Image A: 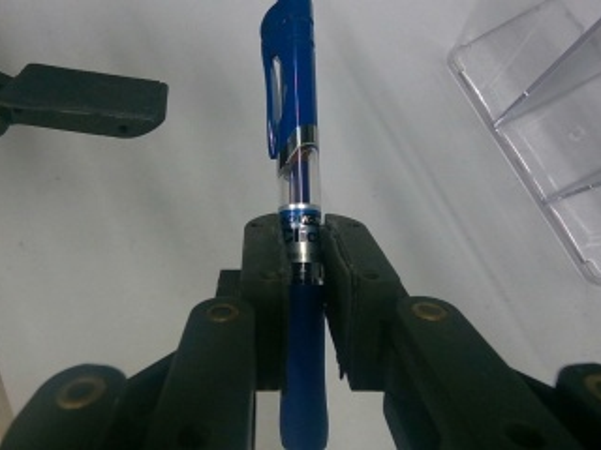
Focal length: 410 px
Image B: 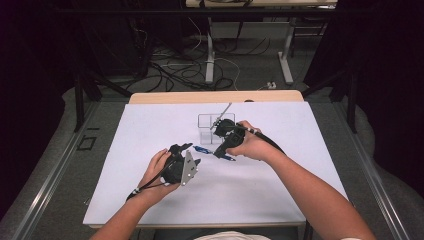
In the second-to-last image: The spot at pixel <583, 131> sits 0.193 m from the camera.
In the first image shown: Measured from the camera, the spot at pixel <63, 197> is 0.214 m away.
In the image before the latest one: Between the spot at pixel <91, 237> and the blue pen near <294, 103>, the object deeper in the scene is the spot at pixel <91, 237>.
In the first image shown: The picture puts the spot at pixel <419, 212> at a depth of 0.195 m.
